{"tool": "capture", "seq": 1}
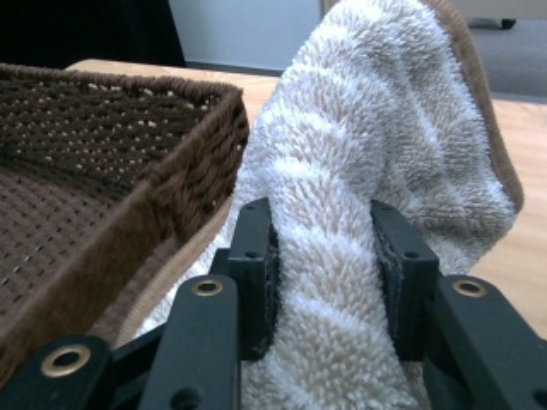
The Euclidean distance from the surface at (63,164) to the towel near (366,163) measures 375mm.
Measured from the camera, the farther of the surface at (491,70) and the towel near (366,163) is the surface at (491,70).
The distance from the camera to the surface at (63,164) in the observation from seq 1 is 384mm.
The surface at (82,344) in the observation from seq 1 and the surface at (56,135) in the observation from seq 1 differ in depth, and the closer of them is the surface at (82,344) in the observation from seq 1.
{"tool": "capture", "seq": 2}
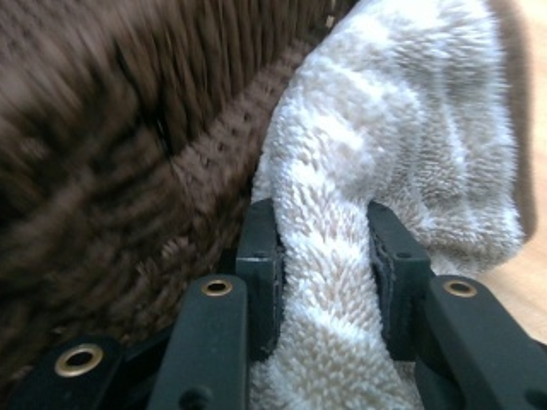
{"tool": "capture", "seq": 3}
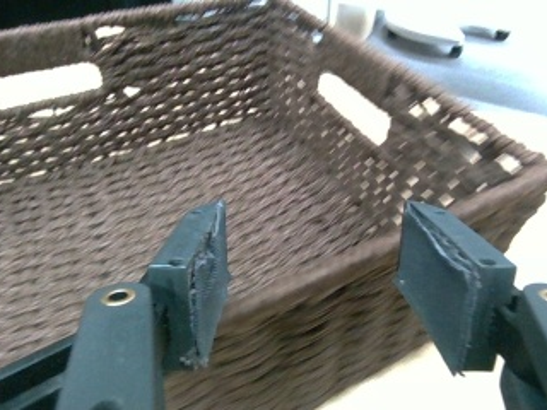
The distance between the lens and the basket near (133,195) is 304mm.
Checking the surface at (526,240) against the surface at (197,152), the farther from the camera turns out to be the surface at (197,152).
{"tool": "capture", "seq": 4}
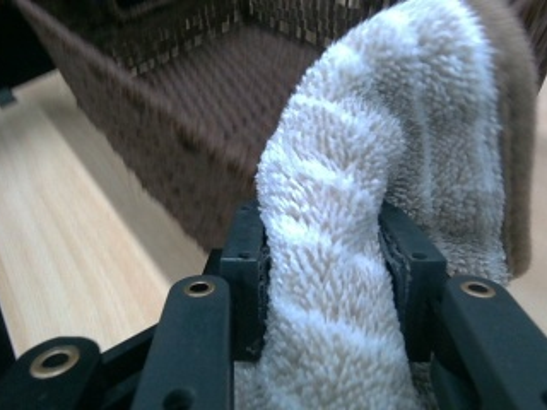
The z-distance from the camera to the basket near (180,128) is 156mm.
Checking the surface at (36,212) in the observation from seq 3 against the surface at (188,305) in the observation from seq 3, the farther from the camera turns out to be the surface at (36,212) in the observation from seq 3.
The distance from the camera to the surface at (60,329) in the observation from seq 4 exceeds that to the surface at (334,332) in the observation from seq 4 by 160mm.
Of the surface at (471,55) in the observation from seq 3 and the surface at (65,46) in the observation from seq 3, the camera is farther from the surface at (471,55) in the observation from seq 3.
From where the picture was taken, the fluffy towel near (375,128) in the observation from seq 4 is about 87mm away.
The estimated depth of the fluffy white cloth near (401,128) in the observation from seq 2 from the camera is 95mm.
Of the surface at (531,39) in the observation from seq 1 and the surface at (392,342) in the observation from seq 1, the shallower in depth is the surface at (392,342) in the observation from seq 1.
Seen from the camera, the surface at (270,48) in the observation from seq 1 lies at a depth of 1646mm.
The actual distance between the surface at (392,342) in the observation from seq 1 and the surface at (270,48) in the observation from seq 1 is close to 1726mm.
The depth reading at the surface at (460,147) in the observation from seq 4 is 90mm.
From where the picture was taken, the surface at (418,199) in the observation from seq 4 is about 101mm away.
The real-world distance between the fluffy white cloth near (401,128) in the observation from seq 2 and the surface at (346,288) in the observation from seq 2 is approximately 44mm.
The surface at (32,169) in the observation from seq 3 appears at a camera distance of 321mm.
